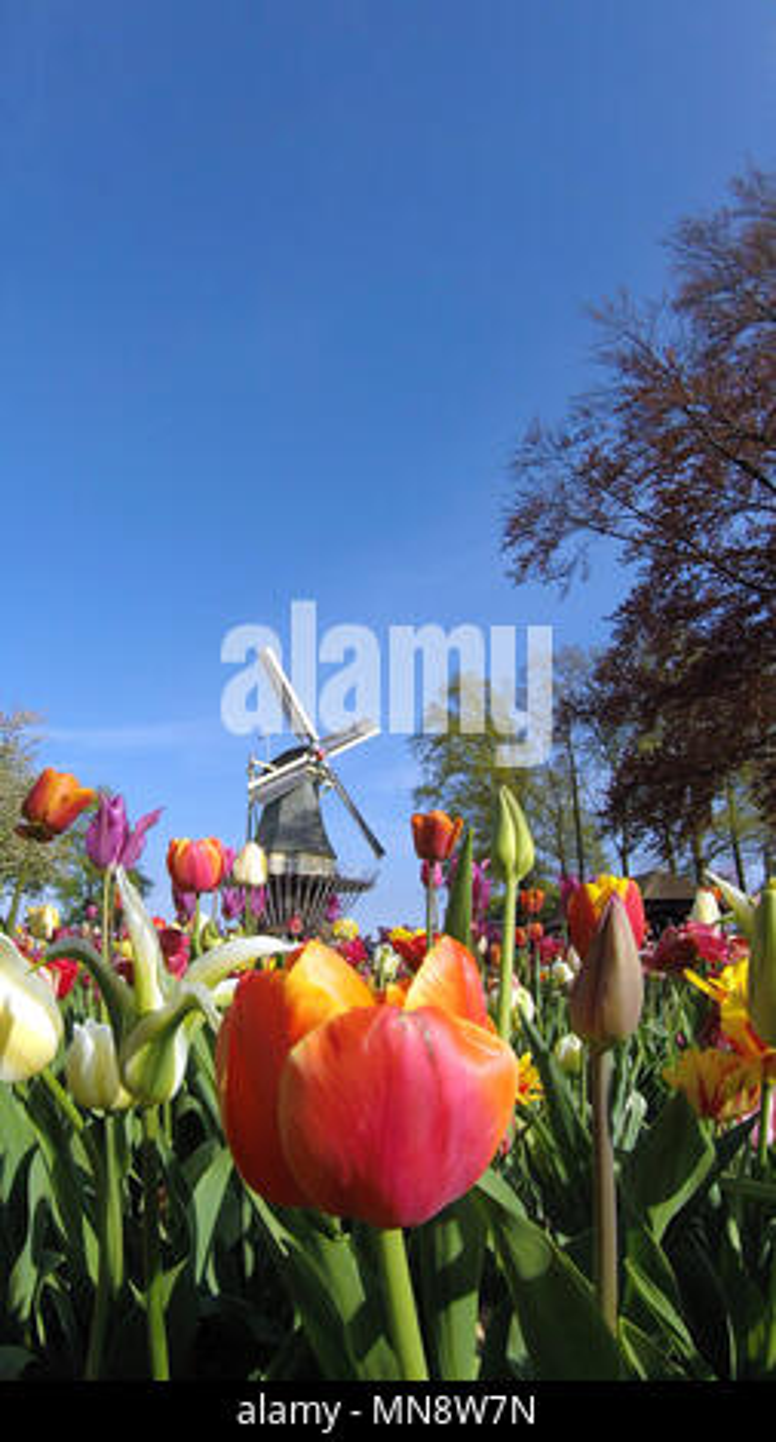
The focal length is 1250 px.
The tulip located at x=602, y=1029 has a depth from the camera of 0.45 m.
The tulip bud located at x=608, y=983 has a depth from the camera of 0.45 m.
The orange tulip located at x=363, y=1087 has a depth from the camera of 0.34 m.
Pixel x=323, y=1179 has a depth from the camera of 0.35 m.
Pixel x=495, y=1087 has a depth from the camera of 0.36 m.
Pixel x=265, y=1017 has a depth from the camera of 0.37 m.
